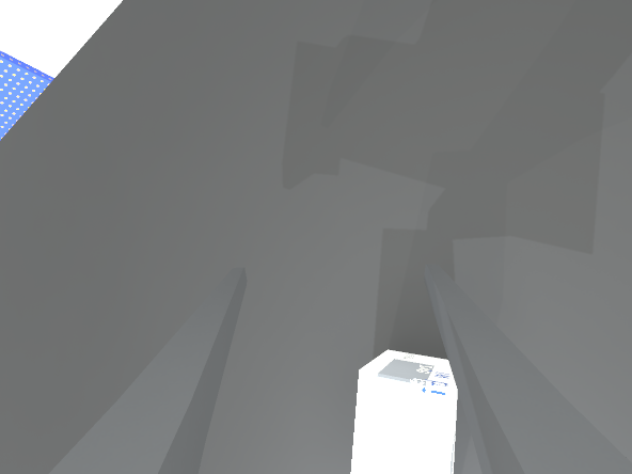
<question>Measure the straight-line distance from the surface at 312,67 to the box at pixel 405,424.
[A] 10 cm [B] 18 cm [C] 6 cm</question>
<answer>[B] 18 cm</answer>
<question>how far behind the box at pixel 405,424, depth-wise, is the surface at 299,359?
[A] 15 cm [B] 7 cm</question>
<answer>[B] 7 cm</answer>
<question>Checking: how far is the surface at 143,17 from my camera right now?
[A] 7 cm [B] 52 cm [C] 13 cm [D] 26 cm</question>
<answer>[D] 26 cm</answer>
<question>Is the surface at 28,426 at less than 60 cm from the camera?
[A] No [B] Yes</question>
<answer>[B] Yes</answer>
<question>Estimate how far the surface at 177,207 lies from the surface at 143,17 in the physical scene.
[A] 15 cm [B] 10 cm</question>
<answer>[A] 15 cm</answer>
